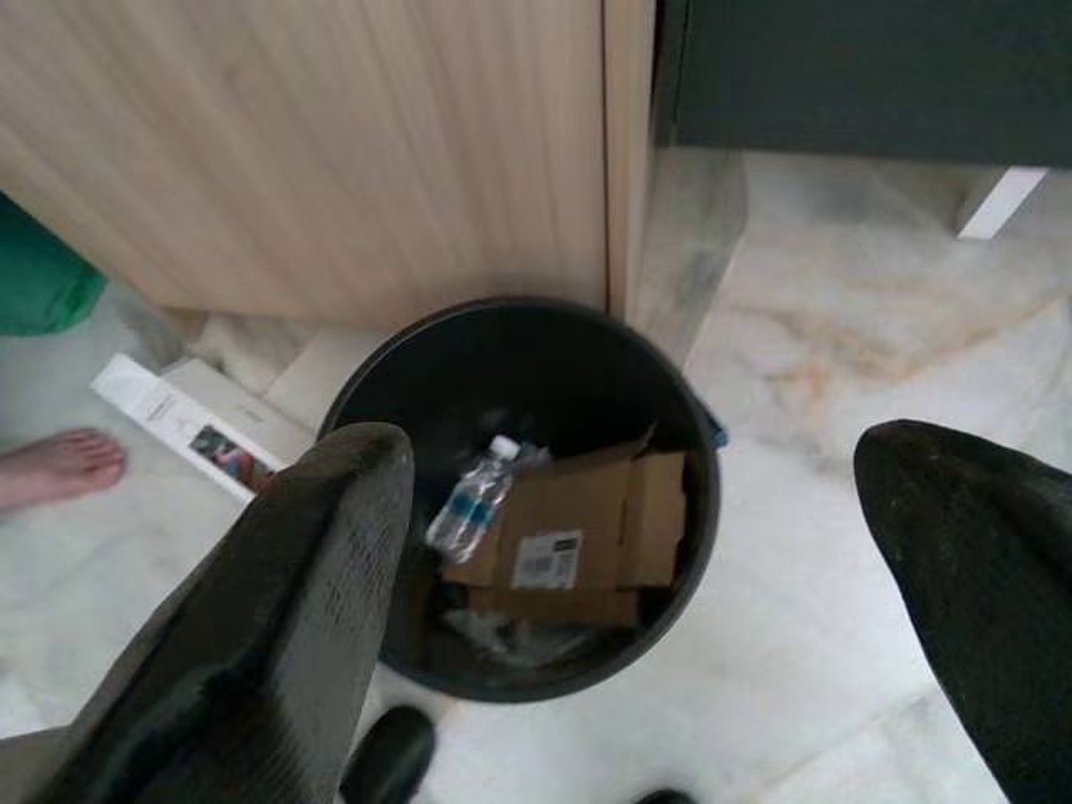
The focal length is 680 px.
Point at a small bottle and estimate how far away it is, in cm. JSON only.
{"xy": [459, 526], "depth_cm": 67.7}
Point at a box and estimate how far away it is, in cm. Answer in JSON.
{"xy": [587, 531], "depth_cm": 57.6}
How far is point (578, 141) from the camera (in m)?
0.436
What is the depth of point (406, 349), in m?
0.527
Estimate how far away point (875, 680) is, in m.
0.632
